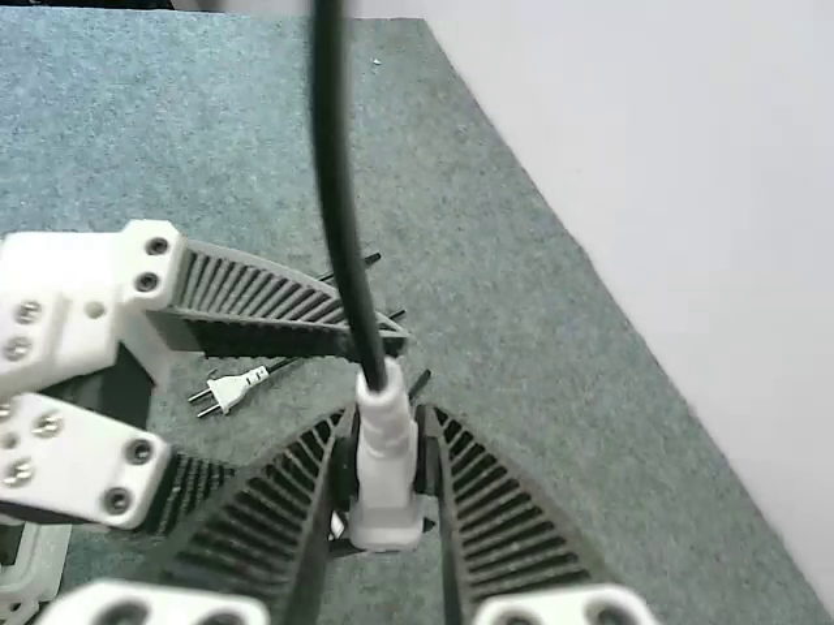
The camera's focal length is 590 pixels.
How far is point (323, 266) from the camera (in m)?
0.489
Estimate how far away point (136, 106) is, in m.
0.513
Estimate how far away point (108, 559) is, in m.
0.329
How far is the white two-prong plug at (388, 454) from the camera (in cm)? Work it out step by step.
Actual span ≈ 1.3 cm
Edge pixels: (357, 454), (417, 454)
Span in pixels = 417 - 357 = 60 px
Depth = focal length * actual span / span in pixels = 590 * 1.3 / 60 = 12.8 cm
